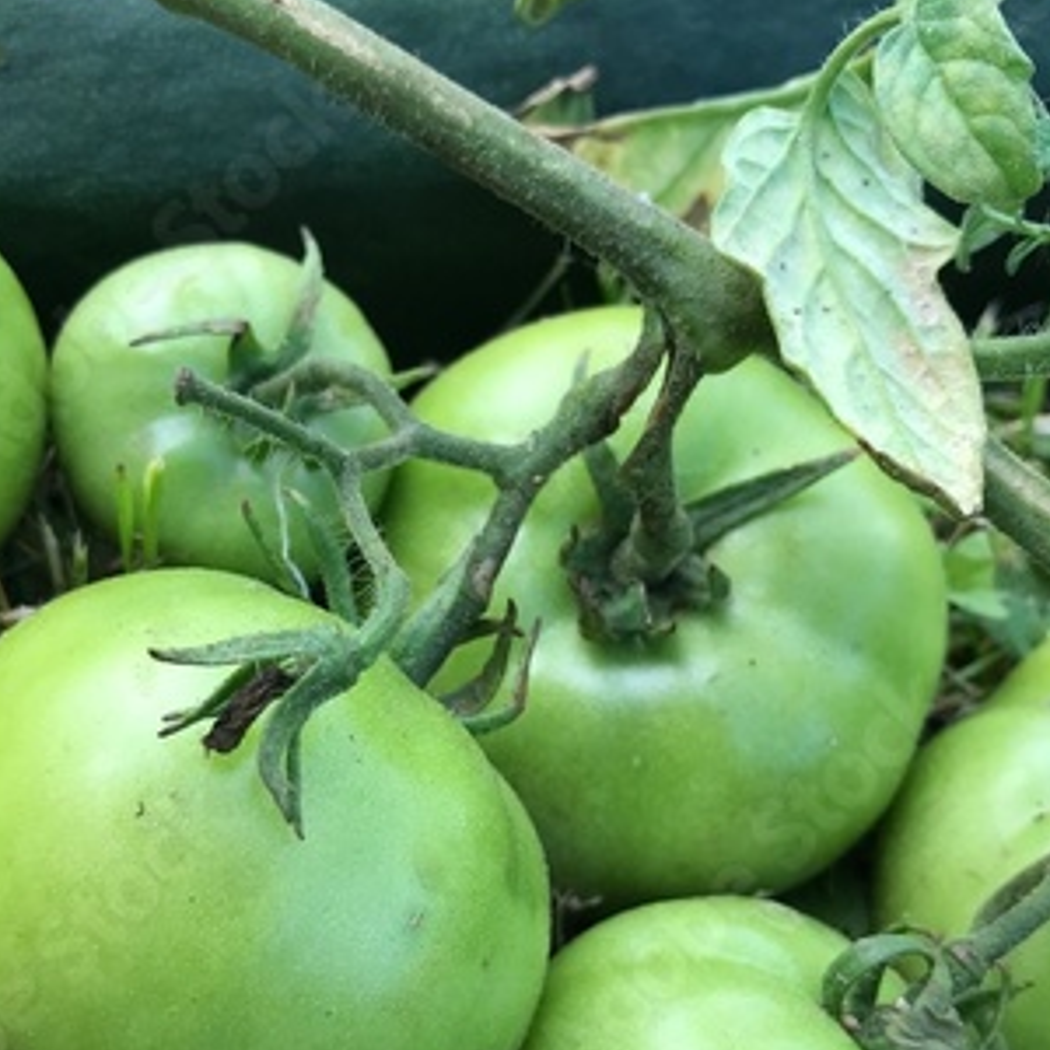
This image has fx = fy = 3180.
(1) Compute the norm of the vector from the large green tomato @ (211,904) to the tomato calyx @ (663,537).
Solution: 3.5 inches
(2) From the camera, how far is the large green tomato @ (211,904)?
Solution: 13.6 inches
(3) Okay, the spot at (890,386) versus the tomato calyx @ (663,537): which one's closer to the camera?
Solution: the spot at (890,386)
